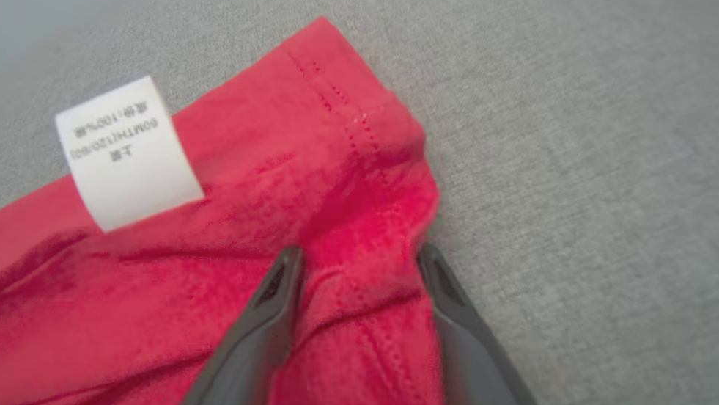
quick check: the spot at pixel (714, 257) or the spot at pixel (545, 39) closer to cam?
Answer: the spot at pixel (714, 257)
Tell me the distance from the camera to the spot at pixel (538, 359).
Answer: 7.6cm
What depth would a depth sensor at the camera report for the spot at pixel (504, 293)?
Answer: 8.3cm
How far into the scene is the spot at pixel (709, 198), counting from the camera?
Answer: 8.1cm
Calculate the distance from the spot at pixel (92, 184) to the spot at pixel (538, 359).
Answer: 11.3cm
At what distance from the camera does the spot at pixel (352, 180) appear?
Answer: 9.9cm
